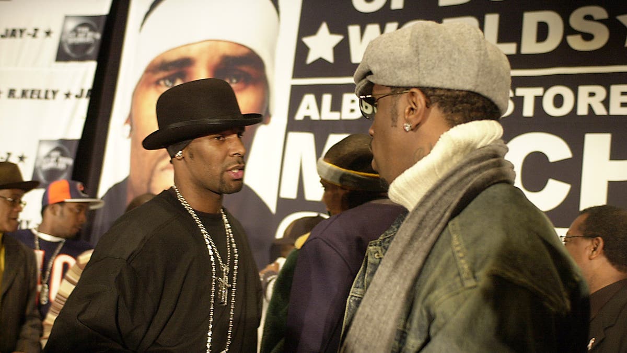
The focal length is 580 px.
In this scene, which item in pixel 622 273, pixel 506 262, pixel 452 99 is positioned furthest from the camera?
pixel 622 273

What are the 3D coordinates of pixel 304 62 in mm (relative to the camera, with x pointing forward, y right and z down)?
(5219, -77, -1016)

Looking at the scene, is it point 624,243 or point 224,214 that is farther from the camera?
point 624,243

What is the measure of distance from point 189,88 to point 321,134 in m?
2.85

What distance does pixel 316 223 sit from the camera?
15.3 ft

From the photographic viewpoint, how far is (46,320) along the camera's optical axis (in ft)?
10.9

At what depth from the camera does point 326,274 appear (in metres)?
1.91

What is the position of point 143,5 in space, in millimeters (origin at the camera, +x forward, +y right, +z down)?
(5809, -1684, -1697)

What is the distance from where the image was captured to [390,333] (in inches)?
45.8

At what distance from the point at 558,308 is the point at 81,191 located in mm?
4720

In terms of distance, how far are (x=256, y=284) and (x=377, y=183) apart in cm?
64

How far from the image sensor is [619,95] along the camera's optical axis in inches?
165

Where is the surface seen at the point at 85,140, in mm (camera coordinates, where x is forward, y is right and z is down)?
(5887, -2290, -358)

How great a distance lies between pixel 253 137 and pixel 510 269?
14.0ft

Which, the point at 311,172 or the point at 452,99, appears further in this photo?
the point at 311,172

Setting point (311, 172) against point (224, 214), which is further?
point (311, 172)

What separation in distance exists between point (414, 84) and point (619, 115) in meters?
3.52

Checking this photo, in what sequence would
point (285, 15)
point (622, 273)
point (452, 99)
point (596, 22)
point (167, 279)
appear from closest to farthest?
point (452, 99) → point (167, 279) → point (622, 273) → point (596, 22) → point (285, 15)

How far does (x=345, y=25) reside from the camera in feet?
16.8

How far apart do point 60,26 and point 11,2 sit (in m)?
0.68

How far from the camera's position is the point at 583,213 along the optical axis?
3318 millimetres

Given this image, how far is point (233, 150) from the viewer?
224 centimetres

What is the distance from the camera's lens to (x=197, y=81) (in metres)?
2.26
